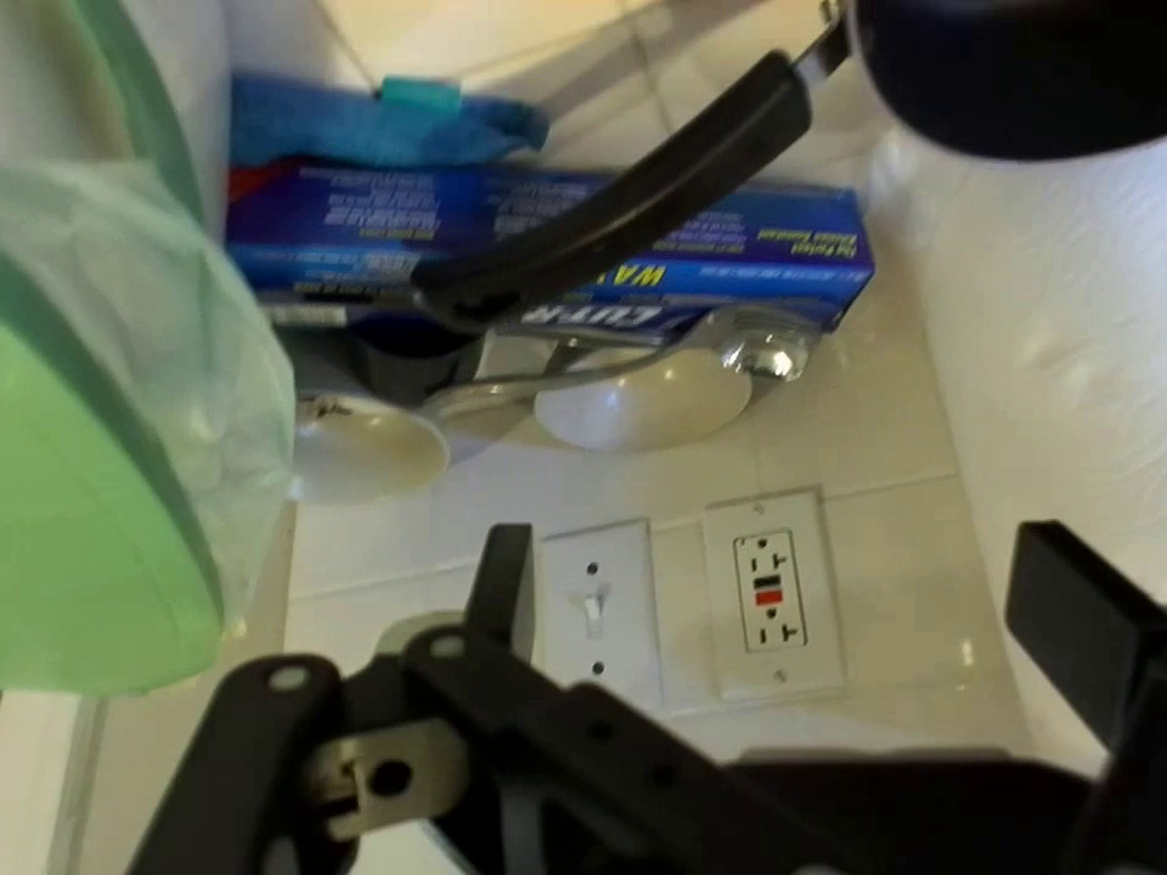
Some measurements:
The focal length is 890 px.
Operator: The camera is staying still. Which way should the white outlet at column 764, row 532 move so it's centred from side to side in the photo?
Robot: left
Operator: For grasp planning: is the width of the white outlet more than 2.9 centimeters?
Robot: yes
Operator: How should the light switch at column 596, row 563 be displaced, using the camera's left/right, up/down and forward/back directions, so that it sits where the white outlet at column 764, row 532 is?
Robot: 9.7 centimeters right, then 2.1 centimeters up, then 2.5 centimeters back
